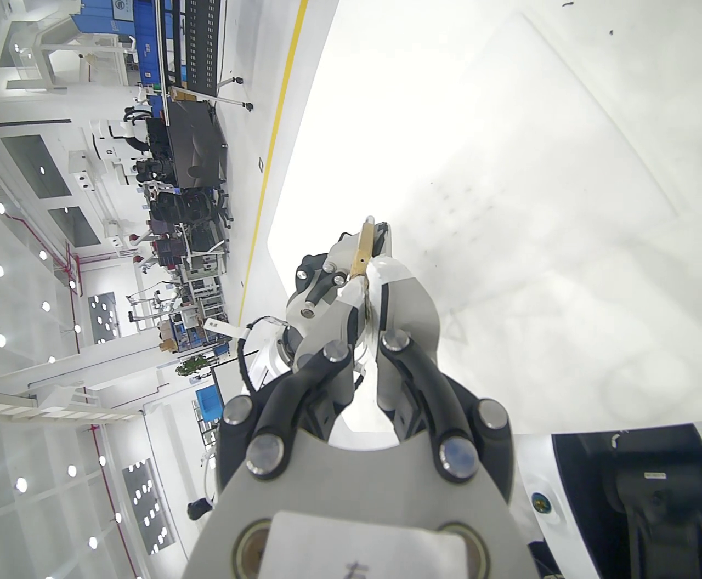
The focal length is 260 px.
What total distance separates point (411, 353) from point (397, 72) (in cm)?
33.7

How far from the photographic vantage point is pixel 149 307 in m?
5.89

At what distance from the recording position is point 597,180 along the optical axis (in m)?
0.19

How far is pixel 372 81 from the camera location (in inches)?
13.14

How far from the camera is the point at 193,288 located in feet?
19.77

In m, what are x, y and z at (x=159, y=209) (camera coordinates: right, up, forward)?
(-3.280, 1.176, 4.167)

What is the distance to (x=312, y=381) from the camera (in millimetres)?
90

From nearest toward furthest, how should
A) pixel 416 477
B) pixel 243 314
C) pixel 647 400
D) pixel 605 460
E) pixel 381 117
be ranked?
pixel 416 477 → pixel 647 400 → pixel 381 117 → pixel 605 460 → pixel 243 314

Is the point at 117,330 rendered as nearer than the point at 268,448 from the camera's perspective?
No

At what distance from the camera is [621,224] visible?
0.19 metres

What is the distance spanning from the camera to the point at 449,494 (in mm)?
60

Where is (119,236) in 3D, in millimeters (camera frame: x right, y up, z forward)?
(-5465, 1034, 5692)

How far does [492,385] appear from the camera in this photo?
12.29 inches

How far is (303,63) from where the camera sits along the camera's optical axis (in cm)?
169.4

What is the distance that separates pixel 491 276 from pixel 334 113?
13.56 inches

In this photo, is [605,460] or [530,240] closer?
[530,240]

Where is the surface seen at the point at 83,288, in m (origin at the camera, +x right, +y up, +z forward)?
(-6.292, -0.165, 5.554)

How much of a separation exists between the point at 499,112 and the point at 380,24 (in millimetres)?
198

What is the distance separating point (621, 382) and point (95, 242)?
8.38 m

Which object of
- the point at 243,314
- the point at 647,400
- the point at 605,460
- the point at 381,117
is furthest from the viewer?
the point at 243,314

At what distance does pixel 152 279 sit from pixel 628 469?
7.77 metres

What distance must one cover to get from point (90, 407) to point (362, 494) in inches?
320.76

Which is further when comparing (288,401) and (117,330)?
(117,330)
